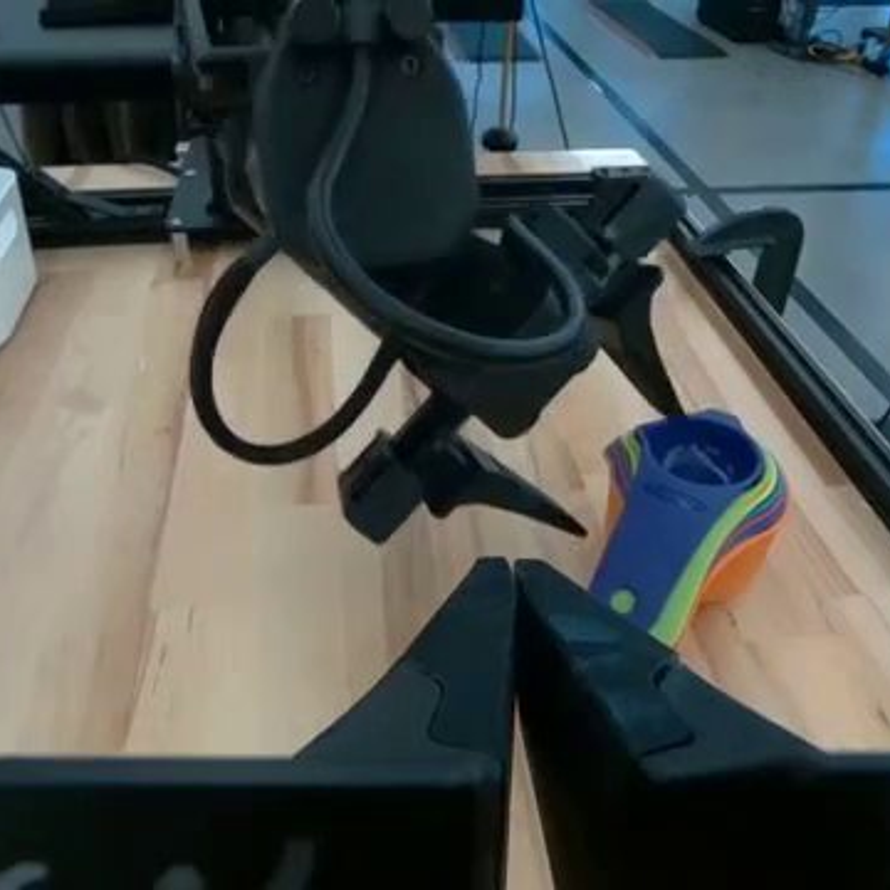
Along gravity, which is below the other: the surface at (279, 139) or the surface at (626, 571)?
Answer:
surface at (626, 571)
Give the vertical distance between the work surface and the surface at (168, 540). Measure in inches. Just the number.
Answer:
0.0
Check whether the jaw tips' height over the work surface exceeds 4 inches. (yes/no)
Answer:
yes
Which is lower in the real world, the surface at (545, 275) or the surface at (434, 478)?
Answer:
surface at (434, 478)
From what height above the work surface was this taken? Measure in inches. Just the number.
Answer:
12.1
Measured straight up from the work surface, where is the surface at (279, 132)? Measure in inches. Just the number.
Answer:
9.3
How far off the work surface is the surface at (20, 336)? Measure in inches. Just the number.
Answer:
0.0
